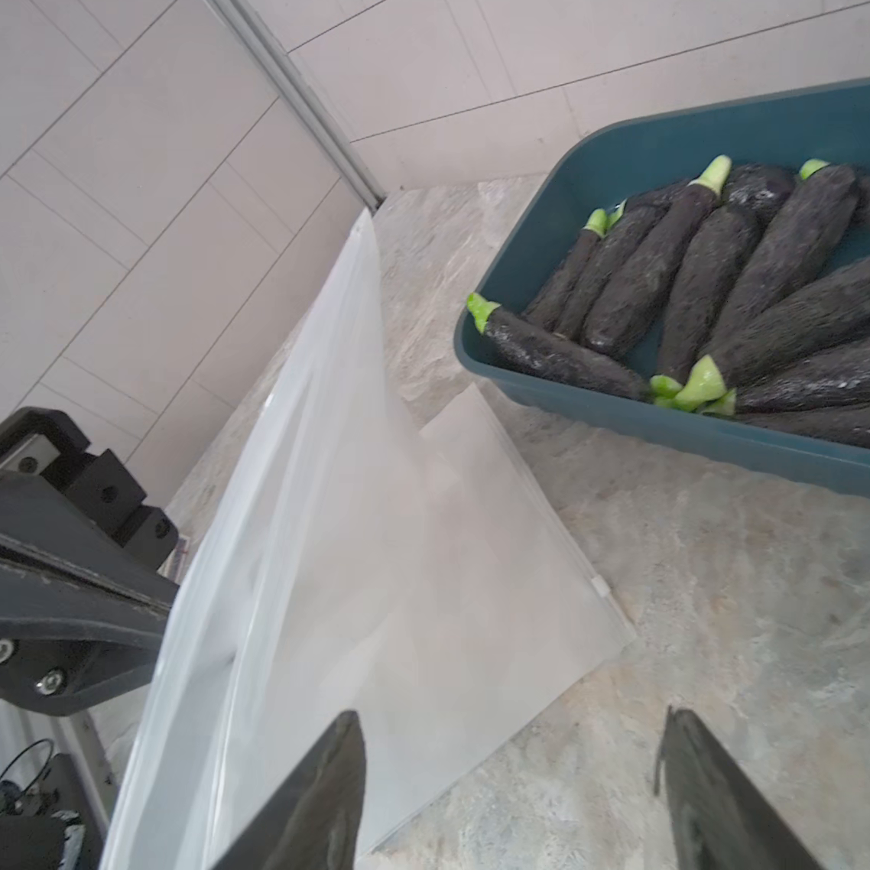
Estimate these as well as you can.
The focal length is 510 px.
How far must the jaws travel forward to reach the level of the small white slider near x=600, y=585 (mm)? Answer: 186 millimetres
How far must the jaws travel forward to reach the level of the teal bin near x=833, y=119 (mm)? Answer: 331 millimetres
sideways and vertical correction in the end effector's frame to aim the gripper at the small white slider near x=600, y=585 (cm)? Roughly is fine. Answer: 5 centimetres right; 13 centimetres down
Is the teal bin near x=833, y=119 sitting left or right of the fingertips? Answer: Right
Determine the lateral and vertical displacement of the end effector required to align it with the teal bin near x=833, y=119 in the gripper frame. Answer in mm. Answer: 210 millimetres right; 112 millimetres up
